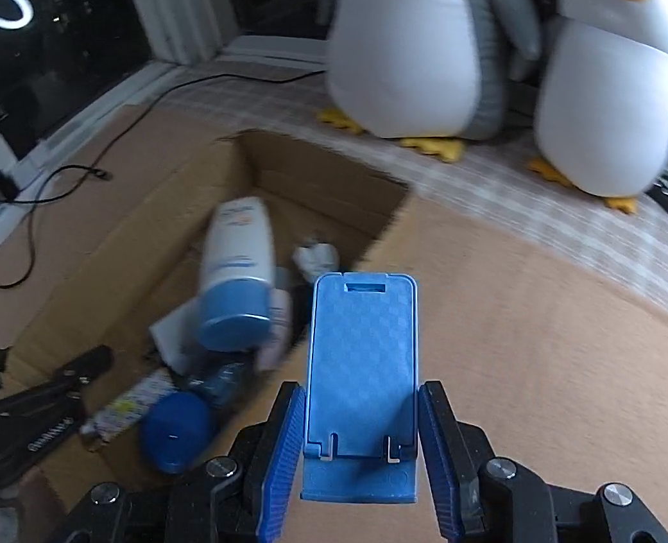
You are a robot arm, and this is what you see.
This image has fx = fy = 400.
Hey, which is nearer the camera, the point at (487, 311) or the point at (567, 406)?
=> the point at (567, 406)
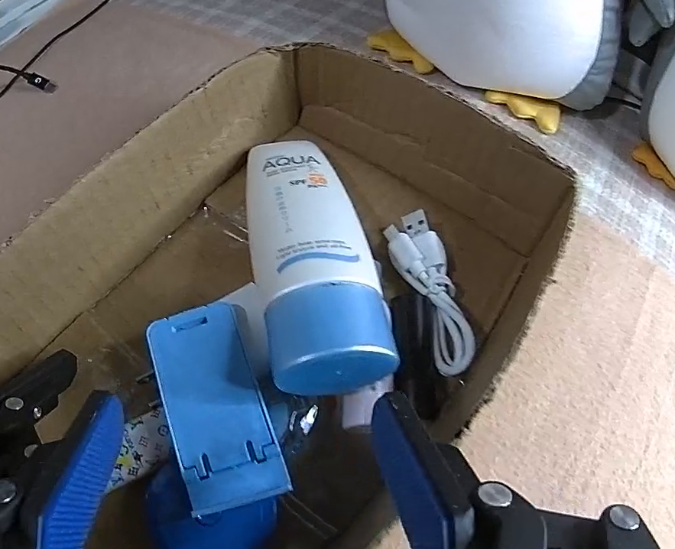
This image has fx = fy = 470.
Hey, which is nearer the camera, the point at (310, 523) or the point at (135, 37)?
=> the point at (310, 523)
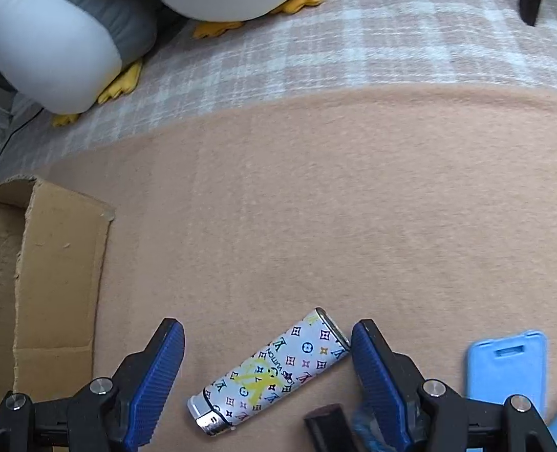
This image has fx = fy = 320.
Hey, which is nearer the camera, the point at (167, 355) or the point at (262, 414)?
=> the point at (167, 355)
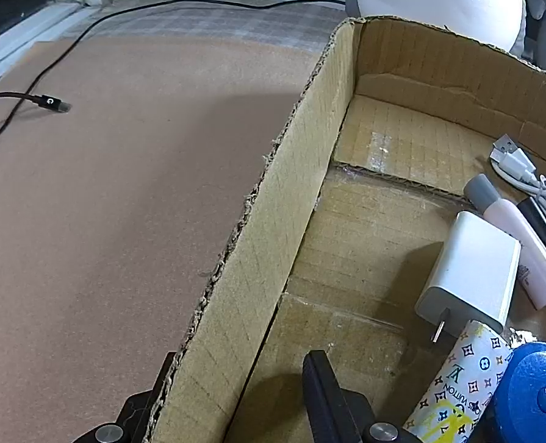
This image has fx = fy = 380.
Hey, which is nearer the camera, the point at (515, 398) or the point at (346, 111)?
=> the point at (515, 398)
